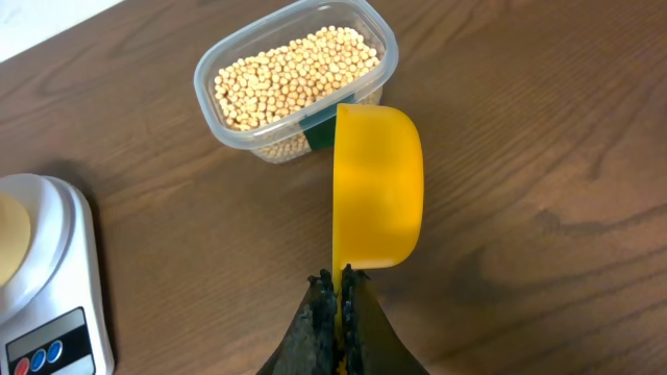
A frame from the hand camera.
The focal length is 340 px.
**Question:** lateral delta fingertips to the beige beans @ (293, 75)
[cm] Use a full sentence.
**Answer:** Lining my fingers up with the beige beans @ (293, 75) takes a sideways move of 3.3 centimetres to the left.

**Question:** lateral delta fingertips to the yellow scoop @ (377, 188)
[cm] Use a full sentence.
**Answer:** Lining my fingers up with the yellow scoop @ (377, 188) takes a sideways move of 1.5 centimetres to the right.

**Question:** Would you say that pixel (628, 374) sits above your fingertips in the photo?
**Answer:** No.

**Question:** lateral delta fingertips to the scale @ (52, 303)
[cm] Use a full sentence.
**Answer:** Lining my fingers up with the scale @ (52, 303) takes a sideways move of 22.7 centimetres to the left.

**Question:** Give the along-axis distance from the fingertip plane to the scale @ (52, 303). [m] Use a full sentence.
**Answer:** To be level with the scale @ (52, 303), the gripper must still advance 0.135 metres.

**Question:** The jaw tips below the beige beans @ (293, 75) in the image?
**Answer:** Yes.

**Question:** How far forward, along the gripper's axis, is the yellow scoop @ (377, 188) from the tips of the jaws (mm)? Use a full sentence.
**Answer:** To be level with the yellow scoop @ (377, 188), the gripper must still advance 22 millimetres.

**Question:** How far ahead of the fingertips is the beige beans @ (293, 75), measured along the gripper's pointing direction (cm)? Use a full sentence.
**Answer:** For the fingertips to be even with the beige beans @ (293, 75), the arm must advance 22.7 centimetres.

